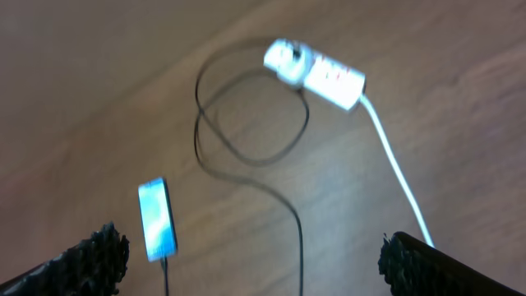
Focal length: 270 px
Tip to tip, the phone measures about 16.5 centimeters.
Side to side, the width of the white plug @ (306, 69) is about 7.2 centimeters.
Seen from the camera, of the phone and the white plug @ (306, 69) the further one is the phone.
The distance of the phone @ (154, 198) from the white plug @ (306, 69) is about 41.8 centimeters.
